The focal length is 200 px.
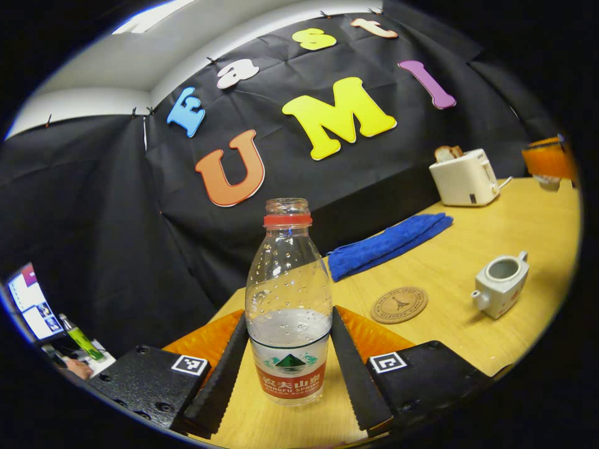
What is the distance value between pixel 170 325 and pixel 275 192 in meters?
0.632

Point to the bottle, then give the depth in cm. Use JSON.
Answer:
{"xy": [287, 312], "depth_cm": 9.5}

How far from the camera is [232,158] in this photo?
0.586 meters

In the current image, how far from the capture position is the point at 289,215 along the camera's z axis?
0.102 m

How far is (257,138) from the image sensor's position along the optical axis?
56.8 cm

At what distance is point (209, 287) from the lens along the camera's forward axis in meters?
0.647

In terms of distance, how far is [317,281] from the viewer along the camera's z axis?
0.104m

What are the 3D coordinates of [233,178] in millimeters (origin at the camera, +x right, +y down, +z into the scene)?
(-206, -166, 590)

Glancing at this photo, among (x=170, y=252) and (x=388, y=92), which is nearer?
(x=388, y=92)

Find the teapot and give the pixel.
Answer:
[499,284]

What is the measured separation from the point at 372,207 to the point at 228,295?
1.965 ft

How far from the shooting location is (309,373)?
92 mm

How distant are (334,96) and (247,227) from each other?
0.563 m

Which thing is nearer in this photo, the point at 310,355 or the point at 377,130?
the point at 310,355

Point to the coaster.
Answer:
[399,304]

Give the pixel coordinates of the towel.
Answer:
(387,244)

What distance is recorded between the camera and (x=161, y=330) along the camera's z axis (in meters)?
0.466

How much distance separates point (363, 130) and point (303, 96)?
0.766 feet

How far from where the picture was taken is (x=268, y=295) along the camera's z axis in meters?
0.098

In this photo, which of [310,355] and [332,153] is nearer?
[310,355]

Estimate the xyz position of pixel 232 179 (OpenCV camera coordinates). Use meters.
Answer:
(-0.211, -0.161, 0.591)
